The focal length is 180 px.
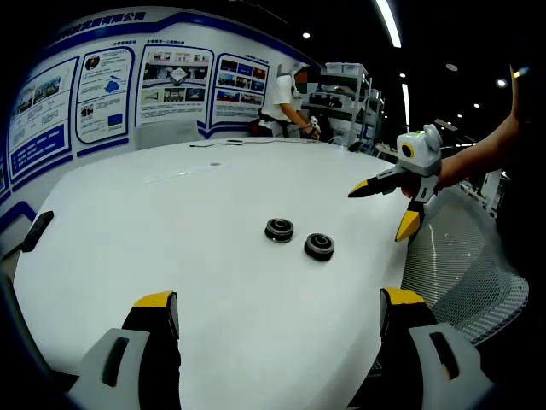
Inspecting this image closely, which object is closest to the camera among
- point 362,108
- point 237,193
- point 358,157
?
point 237,193

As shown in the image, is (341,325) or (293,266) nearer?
(341,325)

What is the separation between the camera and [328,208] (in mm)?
389

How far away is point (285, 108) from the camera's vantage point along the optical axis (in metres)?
1.492

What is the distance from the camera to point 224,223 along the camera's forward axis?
0.964ft

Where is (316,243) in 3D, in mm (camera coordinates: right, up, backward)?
(55, -48, -244)

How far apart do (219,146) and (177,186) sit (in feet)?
1.874

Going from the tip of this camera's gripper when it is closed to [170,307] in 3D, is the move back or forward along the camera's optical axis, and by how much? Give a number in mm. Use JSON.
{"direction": "back", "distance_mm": 41}

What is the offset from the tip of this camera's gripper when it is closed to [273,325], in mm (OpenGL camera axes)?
(-7, -55, -35)

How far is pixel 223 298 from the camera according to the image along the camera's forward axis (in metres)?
0.171

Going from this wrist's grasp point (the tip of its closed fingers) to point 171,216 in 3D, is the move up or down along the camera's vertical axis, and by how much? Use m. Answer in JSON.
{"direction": "up", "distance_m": 0.046}

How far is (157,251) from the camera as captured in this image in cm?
20.8

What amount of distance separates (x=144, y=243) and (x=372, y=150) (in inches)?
164.81

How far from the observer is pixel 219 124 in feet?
7.412

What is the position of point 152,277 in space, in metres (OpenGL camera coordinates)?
(-0.151, -0.082, -0.170)

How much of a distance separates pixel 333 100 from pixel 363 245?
8.569 ft

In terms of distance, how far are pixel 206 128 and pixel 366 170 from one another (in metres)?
2.120

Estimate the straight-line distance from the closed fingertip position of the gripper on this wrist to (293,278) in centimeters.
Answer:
9.9

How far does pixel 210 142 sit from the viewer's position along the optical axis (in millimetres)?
994

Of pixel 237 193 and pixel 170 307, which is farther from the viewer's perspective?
pixel 237 193

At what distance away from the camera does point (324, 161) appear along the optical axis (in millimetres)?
836

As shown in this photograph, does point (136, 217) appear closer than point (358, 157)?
Yes

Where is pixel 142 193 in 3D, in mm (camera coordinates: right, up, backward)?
(-320, 38, -345)

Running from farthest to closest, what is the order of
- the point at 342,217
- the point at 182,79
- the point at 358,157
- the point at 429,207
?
the point at 182,79 > the point at 358,157 > the point at 342,217 > the point at 429,207

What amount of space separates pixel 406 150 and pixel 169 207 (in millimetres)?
441

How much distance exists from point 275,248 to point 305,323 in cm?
11.9

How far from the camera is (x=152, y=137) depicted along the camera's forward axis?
808 millimetres
